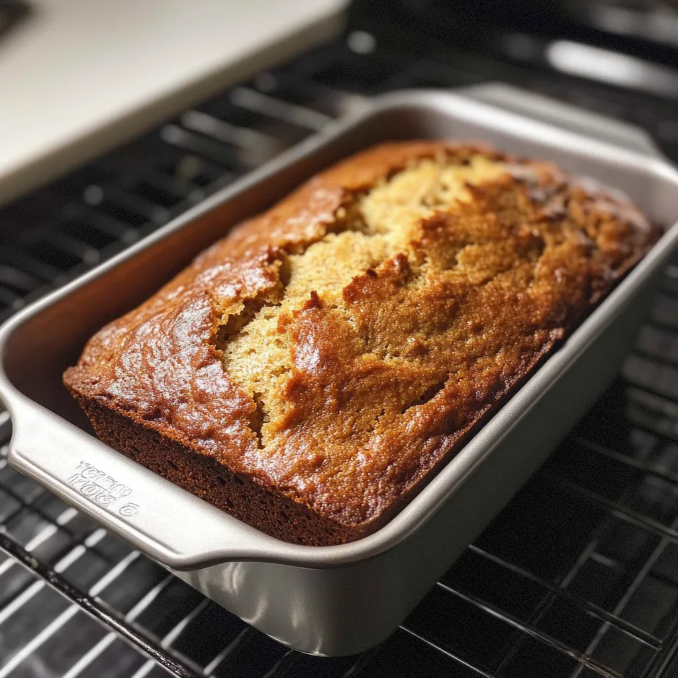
[request] Checking: how far is the pan handle at pixel (x=135, y=498) from my camera right now?
[A] 173.0cm
[B] 101.5cm
[C] 59.5cm
[D] 34.9cm
[reply] [D] 34.9cm
[request] Out of the point at (x=265, y=410) and the point at (x=328, y=207), which one is the farther away?
[A] the point at (x=265, y=410)
[B] the point at (x=328, y=207)
[reply] [B] the point at (x=328, y=207)
[request] If I'm looking through this camera, how far away is the banana bread loaf at pixel (x=357, y=333)?
[A] 61.8cm
[B] 40.1cm
[reply] [B] 40.1cm
[request] How far back from the lens is the point at (x=26, y=332)?
[A] 61.6cm
[B] 41.2cm
[reply] [B] 41.2cm
[request] Along the viewing direction, how far away is the point at (x=377, y=475)?
[A] 37.3cm
[B] 54.5cm
[C] 25.6cm
[D] 79.5cm
[reply] [A] 37.3cm
